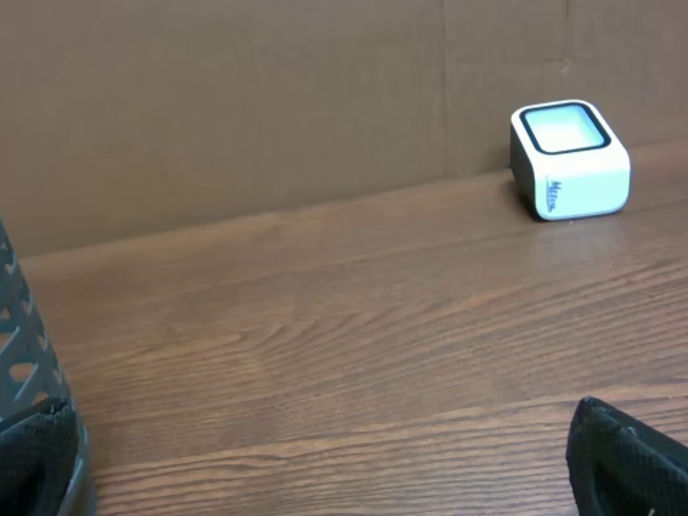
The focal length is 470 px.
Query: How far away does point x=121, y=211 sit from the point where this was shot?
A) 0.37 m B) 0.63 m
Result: B)
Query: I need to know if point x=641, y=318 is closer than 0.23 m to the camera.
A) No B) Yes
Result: A)
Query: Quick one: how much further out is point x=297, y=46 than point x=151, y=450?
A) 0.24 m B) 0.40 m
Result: A)
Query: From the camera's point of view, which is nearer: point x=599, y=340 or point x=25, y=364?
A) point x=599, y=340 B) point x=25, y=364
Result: B)
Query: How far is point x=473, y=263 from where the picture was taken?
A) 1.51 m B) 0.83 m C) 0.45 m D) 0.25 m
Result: C)
